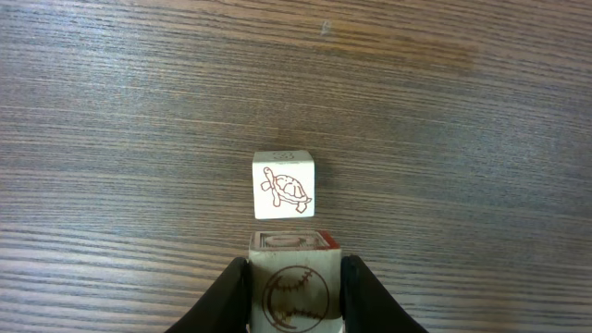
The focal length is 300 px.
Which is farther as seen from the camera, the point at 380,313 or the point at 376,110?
the point at 376,110

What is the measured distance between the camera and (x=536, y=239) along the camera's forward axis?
0.657ft

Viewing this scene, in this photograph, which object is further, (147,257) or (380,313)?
(147,257)

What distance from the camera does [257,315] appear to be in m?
0.09

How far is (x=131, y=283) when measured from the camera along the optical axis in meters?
0.19

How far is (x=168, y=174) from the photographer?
172 mm

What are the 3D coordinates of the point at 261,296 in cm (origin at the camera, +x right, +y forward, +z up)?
(-1.1, 9.2, -4.0)

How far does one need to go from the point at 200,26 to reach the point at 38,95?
9.4 cm

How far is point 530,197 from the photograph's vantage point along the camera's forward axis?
19.3cm

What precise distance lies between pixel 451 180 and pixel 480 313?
0.10 metres

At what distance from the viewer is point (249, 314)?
3.64 inches

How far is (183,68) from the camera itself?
16.0 cm

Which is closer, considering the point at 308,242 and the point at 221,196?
the point at 308,242

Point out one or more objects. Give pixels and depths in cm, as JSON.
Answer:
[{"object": "desk", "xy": [463, 139], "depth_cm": 18.0}]

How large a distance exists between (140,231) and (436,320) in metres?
0.21

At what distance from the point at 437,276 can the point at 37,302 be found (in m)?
0.26

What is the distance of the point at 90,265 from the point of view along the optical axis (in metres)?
0.18

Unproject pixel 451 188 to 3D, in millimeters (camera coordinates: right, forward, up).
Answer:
(97, 187, -13)
